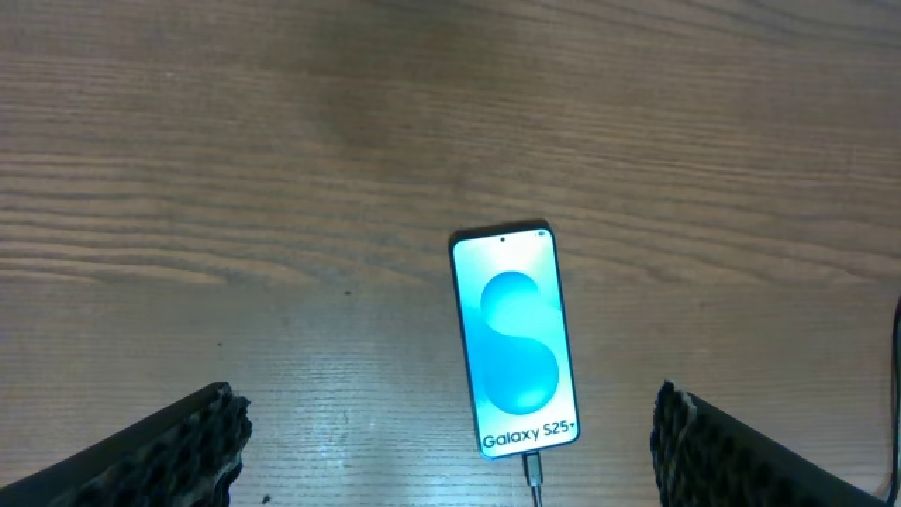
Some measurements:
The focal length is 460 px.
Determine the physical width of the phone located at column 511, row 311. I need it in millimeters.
74 millimeters, roughly.
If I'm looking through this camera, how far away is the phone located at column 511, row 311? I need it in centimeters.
Roughly 31.9 centimeters from the viewpoint.
